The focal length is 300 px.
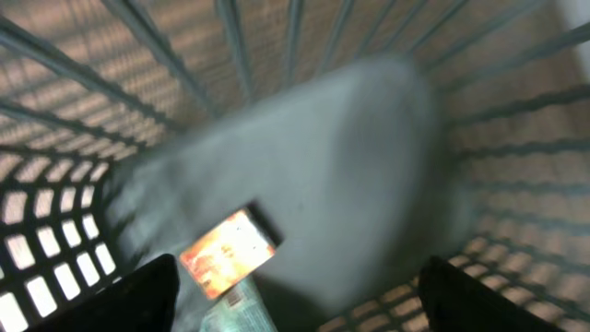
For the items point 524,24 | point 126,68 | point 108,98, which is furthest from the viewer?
point 524,24

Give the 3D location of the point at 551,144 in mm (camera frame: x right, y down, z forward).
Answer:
(195, -17, 226)

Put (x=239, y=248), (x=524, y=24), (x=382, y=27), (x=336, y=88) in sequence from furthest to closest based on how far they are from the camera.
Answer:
1. (x=336, y=88)
2. (x=239, y=248)
3. (x=382, y=27)
4. (x=524, y=24)

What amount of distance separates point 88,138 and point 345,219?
0.784ft

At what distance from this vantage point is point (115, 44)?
0.129 meters

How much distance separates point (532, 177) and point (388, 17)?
0.597 ft

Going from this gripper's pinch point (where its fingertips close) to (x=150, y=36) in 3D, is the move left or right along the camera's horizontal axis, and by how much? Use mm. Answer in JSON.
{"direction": "left", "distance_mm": 65}

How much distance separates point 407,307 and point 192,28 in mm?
286

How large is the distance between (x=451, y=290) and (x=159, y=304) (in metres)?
0.082

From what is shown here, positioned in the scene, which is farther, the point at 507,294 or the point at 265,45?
the point at 507,294

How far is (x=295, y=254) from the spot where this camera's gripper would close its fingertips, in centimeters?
22.8

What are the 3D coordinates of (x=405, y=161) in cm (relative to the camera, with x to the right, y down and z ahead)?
(11.7, -0.5, 32.3)

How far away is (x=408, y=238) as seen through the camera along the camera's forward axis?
0.325m

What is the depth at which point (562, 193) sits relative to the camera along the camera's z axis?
0.234 m

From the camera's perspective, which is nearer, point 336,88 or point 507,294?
point 507,294

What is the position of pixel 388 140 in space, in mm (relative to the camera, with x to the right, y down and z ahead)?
(99, -28, 321)

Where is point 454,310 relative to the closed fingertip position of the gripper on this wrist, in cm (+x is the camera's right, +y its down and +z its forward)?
(4.1, 0.3, -1.9)

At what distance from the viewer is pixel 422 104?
1.063 ft

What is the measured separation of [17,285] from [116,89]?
0.486 ft

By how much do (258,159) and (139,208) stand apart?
5.03 inches

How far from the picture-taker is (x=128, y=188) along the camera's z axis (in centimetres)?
29.4

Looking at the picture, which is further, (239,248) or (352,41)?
(239,248)

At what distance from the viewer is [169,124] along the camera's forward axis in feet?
0.820

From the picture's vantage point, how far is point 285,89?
0.982 ft

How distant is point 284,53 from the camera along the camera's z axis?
0.211m

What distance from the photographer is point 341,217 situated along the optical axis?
0.319 metres

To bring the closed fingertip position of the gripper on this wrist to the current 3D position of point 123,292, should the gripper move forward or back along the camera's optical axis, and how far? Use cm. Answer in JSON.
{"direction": "back", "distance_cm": 2.4}
